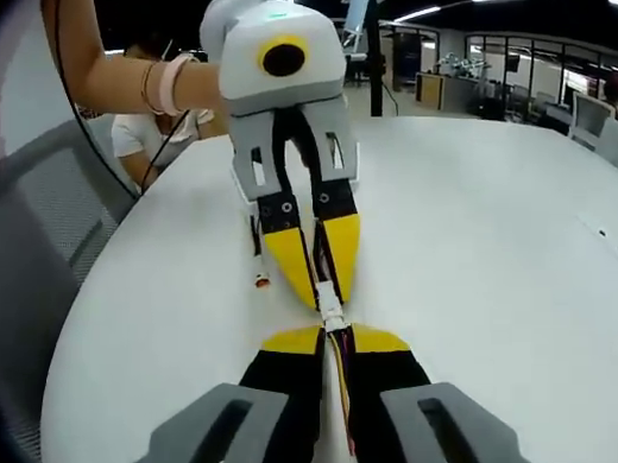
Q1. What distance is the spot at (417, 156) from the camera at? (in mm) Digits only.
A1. 335

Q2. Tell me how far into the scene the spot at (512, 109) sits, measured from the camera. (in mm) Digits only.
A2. 3026

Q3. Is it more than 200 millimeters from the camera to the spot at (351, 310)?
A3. no

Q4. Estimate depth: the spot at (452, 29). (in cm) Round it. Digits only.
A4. 372

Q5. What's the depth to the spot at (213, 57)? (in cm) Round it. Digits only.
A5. 13

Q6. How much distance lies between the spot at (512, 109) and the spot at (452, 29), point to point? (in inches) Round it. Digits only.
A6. 107

